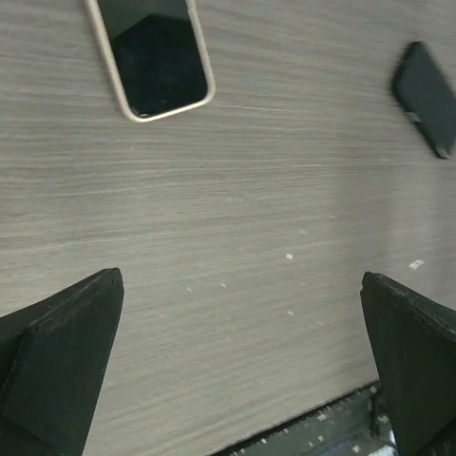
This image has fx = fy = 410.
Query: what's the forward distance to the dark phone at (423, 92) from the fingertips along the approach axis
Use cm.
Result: 35.9 cm
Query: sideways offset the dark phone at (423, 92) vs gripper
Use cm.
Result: 21.5 cm to the right
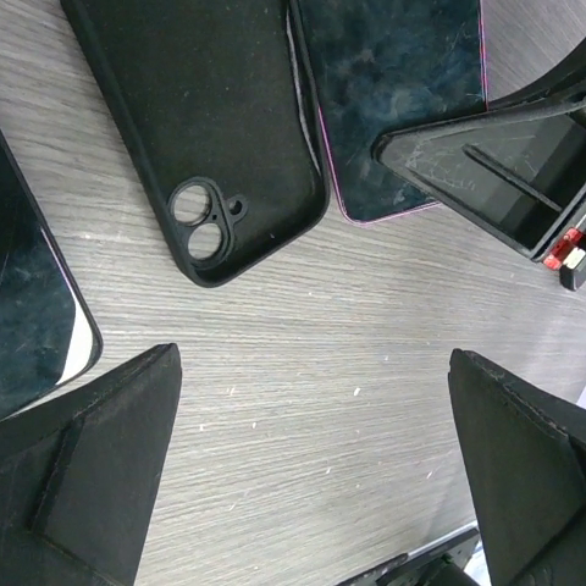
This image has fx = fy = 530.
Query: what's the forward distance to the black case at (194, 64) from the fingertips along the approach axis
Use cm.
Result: 9.4 cm
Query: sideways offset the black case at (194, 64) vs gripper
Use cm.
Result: 4.0 cm to the left
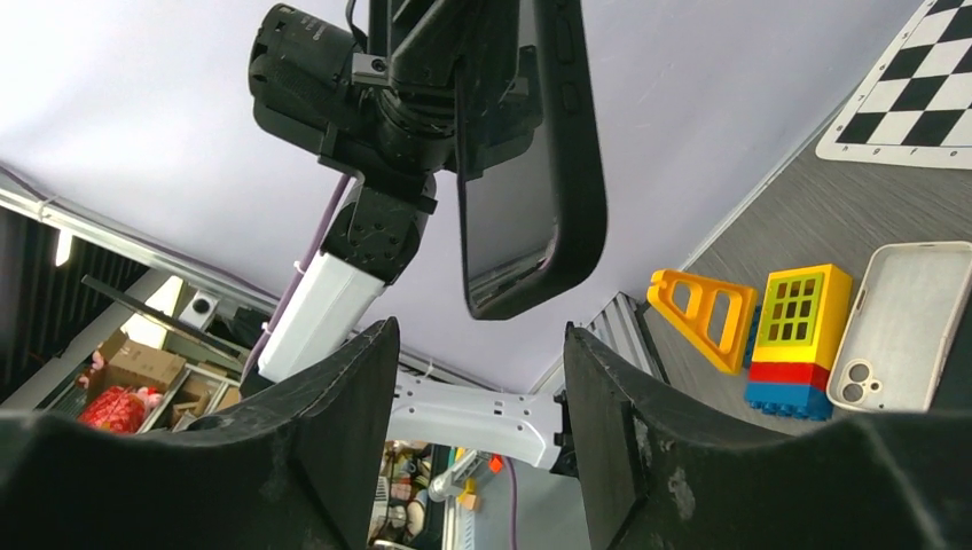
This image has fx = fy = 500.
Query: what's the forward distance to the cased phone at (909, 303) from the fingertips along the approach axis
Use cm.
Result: 15.8 cm
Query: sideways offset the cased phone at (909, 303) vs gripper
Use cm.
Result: 34.8 cm to the right
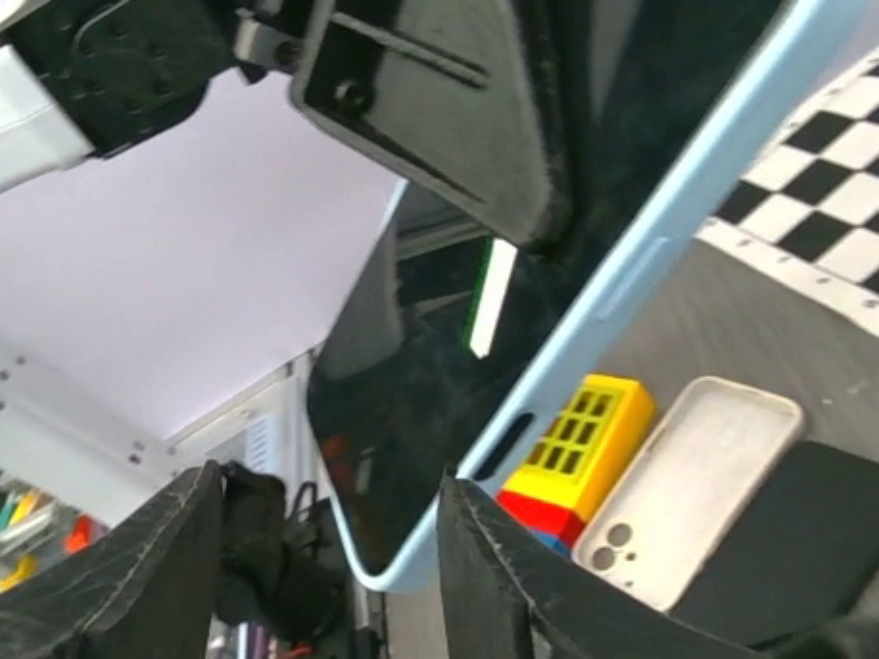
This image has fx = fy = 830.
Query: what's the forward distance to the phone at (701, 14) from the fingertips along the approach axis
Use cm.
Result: 4.5 cm
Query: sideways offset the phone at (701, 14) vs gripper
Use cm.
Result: 5.9 cm to the right
